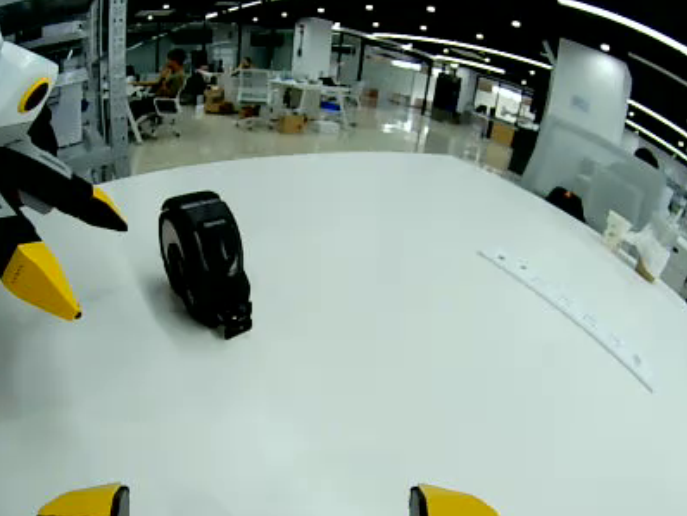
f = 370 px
<question>How far away does the spot at pixel (x=161, y=385) sit from the point where this was shot, in m?</question>
<answer>0.2</answer>
<question>Find the real distance, not the image one, between the spot at pixel (x=68, y=88) and the spot at pixel (x=437, y=390). I need it in m.</question>
<answer>1.2</answer>
<question>Let me know the depth of the spot at pixel (x=180, y=14). I need it in m.</question>
<answer>4.7</answer>
<question>Can you tell how far the spot at pixel (x=392, y=49) is from the camera, in m?</question>
<answer>5.5</answer>
<question>the depth at the spot at pixel (x=256, y=81), in m?</question>
<answer>4.5</answer>
<question>Now find how far the spot at pixel (x=225, y=76) is from the spot at pixel (x=256, y=81). I need it in m.</question>
<answer>0.5</answer>
<question>Is the spot at pixel (x=225, y=76) or the spot at pixel (x=437, y=390) the nearer one?</question>
<answer>spot at pixel (x=437, y=390)</answer>
<question>Measure the spot at pixel (x=161, y=385) to the spot at pixel (x=180, y=14), straight line. I need it in m.</question>
<answer>6.6</answer>
